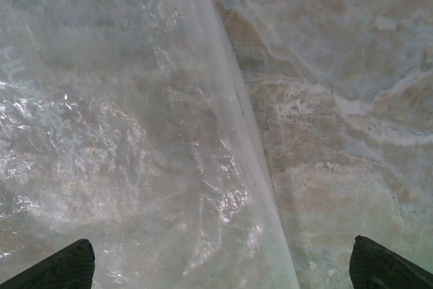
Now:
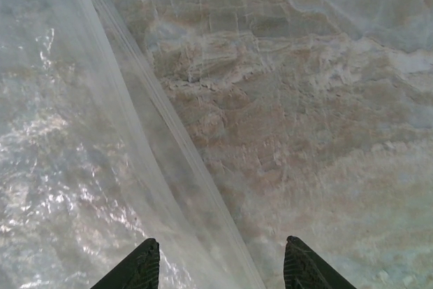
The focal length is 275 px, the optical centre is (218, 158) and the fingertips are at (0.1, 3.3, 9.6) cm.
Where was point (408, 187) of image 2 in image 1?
[340, 199]
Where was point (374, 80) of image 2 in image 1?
[323, 115]
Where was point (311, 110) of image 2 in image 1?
[273, 128]
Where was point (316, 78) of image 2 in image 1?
[280, 106]
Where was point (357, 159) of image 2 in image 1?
[303, 171]
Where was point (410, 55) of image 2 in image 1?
[351, 102]
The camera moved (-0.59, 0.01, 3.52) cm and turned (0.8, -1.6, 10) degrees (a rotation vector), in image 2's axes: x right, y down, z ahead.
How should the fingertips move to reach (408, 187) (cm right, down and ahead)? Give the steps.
In image 1: (340, 199)
Lens distortion: small
With the camera's turn undone = (340, 199) rotated by (-0.8, 1.6, -10) degrees = (355, 181)
Parallax in x = 355 − 408 = -53 px
Pixels from centre = 355 − 218 = 137 px
Depth = (focal length × move right − pixels from centre × move ahead) ÷ parallax = (275 × (-0.59) − 137 × 3.52) ÷ (-53) = (-162.25 − 482.24) ÷ (-53) = -644.49 ÷ (-53) = 12.2 cm
Right of the camera ≈ 8.6 cm
Down from the camera ≈ 1.3 cm
Offset = (right, down, depth) − fingertips = (8.6, 1.3, 12.2) − (0.1, 3.3, 9.6) = (8.5, -2.0, 2.6) cm
Between the fingers? no
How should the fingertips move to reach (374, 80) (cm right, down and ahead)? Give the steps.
In image 1: (323, 115)
Lens distortion: small
With the camera's turn undone = (323, 115) rotated by (-0.8, 1.6, -10) degrees = (323, 100)
Parallax in x = 323 − 374 = -51 px
Pixels from centre = 323 − 218 = 105 px
Depth = (focal length × move right − pixels from centre × move ahead) ÷ parallax = (275 × (-0.59) − 105 × 3.52) ÷ (-51) = (-162.25 − 369.6) ÷ (-51) = -531.85 ÷ (-51) = 10.4 cm
Right of the camera = (x − centre x) × depth ÷ focal length = (374 − 218) × 10.4 ÷ 275 = 5.9 cm
Down from the camera = (y − centre y) × depth ÷ focal length = (80 − 158) × 10.4 ÷ 275 = -2.9 cm
Offset = (right, down, depth) − fingertips = (5.9, -2.9, 10.4) − (0.1, 3.3, 9.6) = (5.8, -6.2, 0.8) cm
Between the fingers? no
